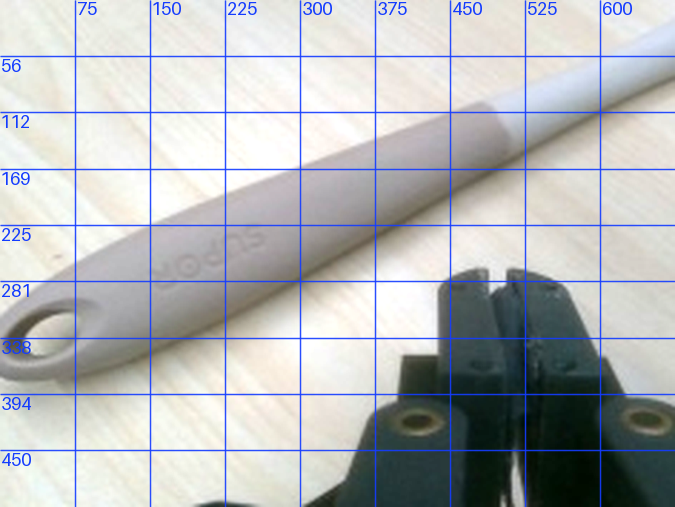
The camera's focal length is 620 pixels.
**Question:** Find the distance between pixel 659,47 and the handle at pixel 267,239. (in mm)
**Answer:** Roughly 123 mm in a straight line.

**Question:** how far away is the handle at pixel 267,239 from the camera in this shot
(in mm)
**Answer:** Maybe 139 mm.

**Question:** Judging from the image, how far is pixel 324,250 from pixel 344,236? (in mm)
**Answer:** It's about 6 mm.

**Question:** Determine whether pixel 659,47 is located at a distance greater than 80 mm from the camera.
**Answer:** yes

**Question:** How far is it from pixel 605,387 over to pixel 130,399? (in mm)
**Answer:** Approximately 105 mm.

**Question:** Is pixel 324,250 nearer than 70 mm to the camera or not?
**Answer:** no

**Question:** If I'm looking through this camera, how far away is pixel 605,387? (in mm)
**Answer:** The camera is 69 mm from pixel 605,387.

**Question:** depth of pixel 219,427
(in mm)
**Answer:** 136 mm.

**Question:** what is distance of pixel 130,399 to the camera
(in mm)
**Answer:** The camera is 141 mm from pixel 130,399.

